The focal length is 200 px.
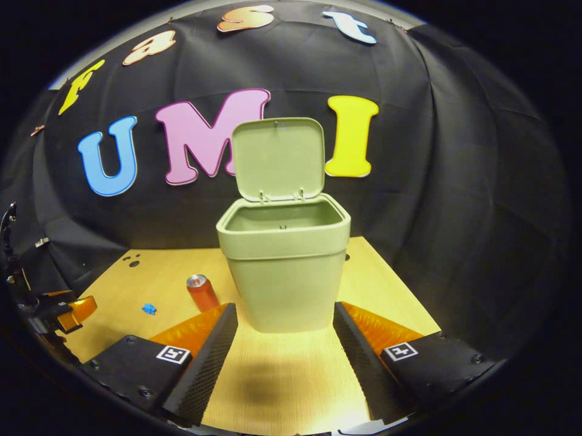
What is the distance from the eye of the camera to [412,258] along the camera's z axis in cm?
67.0

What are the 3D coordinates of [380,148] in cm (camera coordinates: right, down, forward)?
(28.5, -25.0, 53.3)

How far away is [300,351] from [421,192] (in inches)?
27.04

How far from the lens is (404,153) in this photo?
21.20 inches

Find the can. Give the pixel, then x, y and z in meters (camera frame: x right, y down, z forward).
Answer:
(203, 292), at (-0.203, 0.196, 0.388)

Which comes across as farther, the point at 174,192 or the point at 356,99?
the point at 174,192

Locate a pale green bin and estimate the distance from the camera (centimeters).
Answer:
(285,266), 27.3 centimeters

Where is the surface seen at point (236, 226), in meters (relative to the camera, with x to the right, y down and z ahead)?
(-0.106, 0.018, 0.369)

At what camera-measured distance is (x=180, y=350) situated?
0.198ft

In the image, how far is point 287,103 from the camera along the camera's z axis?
1.483ft

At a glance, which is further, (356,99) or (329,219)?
(356,99)

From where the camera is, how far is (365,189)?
2.011 feet

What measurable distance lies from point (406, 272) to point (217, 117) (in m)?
0.952

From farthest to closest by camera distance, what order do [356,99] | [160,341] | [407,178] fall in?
[407,178] → [356,99] → [160,341]

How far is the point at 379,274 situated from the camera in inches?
20.17

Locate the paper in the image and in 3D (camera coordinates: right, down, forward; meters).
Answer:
[148,308], at (-0.414, 0.299, 0.392)

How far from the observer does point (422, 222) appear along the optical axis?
61.1 centimetres

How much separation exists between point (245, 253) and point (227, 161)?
38.1 cm

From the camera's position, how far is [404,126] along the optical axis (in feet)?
1.598

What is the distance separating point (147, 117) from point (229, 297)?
0.678 meters
